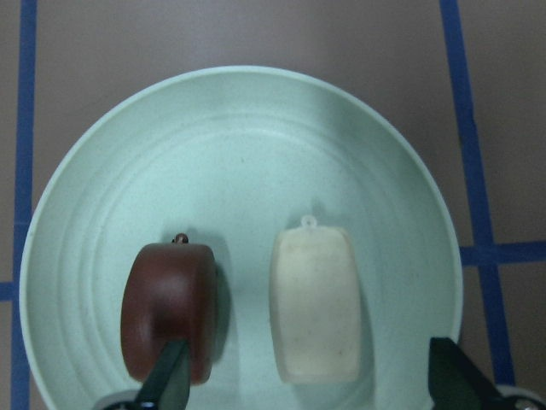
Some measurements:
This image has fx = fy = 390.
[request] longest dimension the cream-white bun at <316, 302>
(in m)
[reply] 0.079
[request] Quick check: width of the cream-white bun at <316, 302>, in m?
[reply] 0.037
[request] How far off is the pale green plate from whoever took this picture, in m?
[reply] 0.208
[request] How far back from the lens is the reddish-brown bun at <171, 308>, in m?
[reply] 0.163
